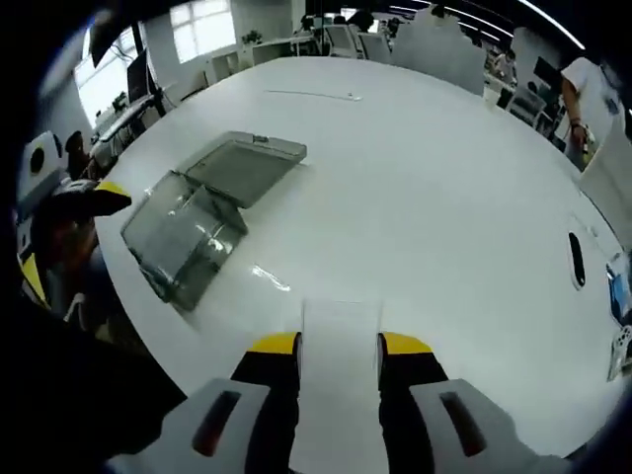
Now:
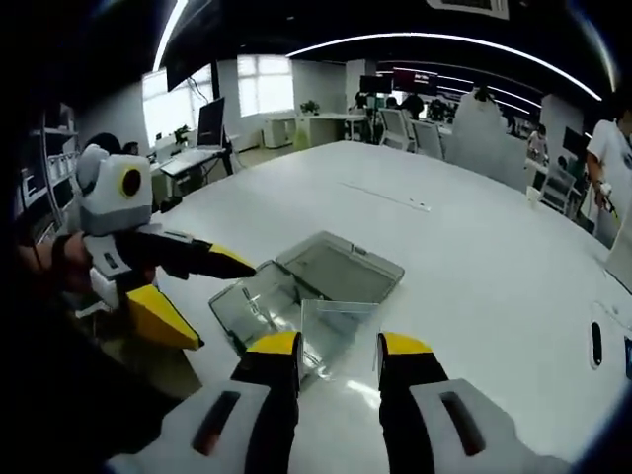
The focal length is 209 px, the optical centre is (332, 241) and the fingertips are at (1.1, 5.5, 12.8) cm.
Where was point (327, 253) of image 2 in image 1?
[233, 152]
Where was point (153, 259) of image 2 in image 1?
[60, 218]
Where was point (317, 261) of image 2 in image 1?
[219, 160]
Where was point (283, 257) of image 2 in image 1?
[185, 165]
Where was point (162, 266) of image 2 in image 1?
[74, 220]
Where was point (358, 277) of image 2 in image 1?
[263, 168]
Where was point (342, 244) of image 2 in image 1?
[245, 138]
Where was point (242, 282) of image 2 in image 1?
[147, 202]
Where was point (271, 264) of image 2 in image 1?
[171, 175]
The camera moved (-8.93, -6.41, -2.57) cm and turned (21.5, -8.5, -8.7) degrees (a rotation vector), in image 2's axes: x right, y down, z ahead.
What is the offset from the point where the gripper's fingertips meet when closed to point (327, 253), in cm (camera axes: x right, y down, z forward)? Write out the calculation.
Match in image 1: (233, 152)
Lens distortion: too large to triangulate
Depth by eye: about 35.0 cm
Right of the camera = (x - centre x) * depth / focal length = (327 - 332) * 35.0 / 209 = -0.8 cm
Down from the camera = (y - centre y) * depth / focal length = (253 - 241) * 35.0 / 209 = 2.0 cm
From the fingertips = (right, down, depth) - fingertips = (-0.8, 2.0, 35.0) - (1.1, 5.5, 12.8) = (-1.9, -3.5, 22.2) cm
Is that point where the fingertips would close? no
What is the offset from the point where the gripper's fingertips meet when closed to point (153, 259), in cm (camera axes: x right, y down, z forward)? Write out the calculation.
Match in image 1: (60, 218)
Lens distortion: too large to triangulate
Depth by eye: about 14.5 cm
Right of the camera: about -17.2 cm
Down from the camera: about 1.7 cm
From the fingertips = (right, down, depth) - fingertips = (-17.2, 1.7, 14.5) - (1.1, 5.5, 12.8) = (-18.3, -3.8, 1.7) cm
Is that point where the fingertips would close? no
